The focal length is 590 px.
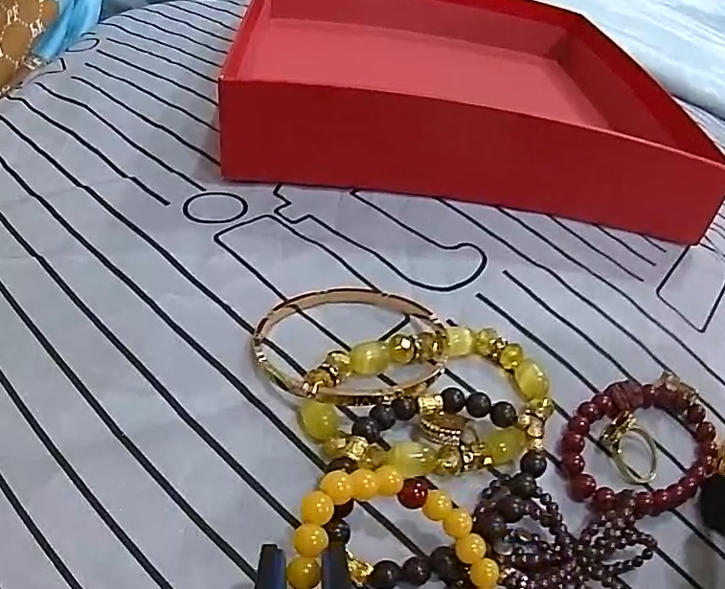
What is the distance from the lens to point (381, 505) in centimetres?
15.5

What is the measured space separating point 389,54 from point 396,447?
30.4cm

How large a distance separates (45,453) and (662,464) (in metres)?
0.199

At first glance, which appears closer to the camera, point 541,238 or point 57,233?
point 57,233

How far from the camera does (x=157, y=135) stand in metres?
0.271

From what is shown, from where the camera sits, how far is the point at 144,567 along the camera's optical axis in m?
0.129

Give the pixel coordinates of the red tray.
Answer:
[456, 141]

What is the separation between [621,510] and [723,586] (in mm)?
49

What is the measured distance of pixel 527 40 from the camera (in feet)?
1.404

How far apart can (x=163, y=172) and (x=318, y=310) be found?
10.6 centimetres

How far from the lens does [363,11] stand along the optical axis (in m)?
0.412

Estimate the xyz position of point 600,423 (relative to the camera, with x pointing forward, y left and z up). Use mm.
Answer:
(189, -83, -41)

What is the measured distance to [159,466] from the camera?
15.1 centimetres

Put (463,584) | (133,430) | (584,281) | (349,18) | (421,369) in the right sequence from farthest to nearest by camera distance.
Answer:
(349,18), (584,281), (421,369), (133,430), (463,584)

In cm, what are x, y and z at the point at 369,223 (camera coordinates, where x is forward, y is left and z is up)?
(23.9, -0.3, 2.9)

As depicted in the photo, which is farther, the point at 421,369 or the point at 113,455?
the point at 421,369

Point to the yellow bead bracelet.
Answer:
[456,543]

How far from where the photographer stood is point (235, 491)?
0.150 meters

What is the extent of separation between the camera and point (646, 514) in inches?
6.43
